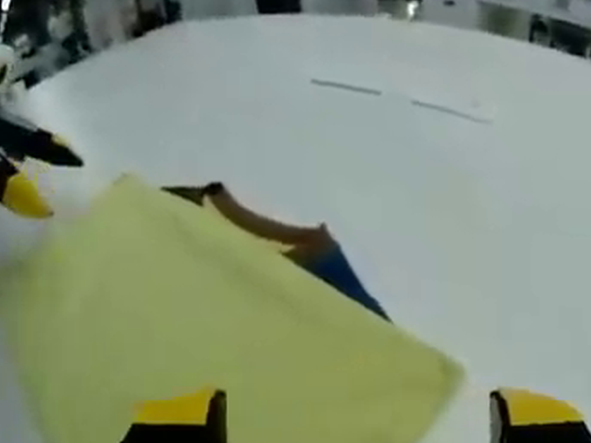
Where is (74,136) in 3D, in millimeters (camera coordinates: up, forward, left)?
(152, 555, 401)

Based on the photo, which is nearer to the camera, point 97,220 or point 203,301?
point 203,301

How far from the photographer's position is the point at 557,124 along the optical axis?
0.357m

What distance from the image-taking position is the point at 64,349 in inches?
8.06

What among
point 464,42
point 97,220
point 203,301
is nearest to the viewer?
point 203,301

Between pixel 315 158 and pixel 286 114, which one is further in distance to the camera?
pixel 286 114

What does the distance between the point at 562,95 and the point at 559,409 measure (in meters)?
0.564

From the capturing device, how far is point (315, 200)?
0.970 ft

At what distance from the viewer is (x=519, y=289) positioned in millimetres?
193

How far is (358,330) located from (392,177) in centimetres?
15.9

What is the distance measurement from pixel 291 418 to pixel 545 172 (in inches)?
11.98

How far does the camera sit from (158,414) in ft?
0.282

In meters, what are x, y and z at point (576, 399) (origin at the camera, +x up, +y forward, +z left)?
(-0.093, 0.130, -0.141)

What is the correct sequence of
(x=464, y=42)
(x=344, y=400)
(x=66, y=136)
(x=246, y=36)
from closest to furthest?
(x=344, y=400) → (x=66, y=136) → (x=464, y=42) → (x=246, y=36)

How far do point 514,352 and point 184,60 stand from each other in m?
0.923

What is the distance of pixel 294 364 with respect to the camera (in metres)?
0.181

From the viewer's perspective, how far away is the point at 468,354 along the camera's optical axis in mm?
169

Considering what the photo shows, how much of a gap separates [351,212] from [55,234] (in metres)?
0.294

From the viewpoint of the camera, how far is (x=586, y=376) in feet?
0.448

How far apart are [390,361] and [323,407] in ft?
0.140

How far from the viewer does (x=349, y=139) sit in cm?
36.9

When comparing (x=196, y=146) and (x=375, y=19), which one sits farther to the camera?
(x=375, y=19)

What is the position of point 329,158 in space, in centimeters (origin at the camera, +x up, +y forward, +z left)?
(6.0, 34.3, -3.1)
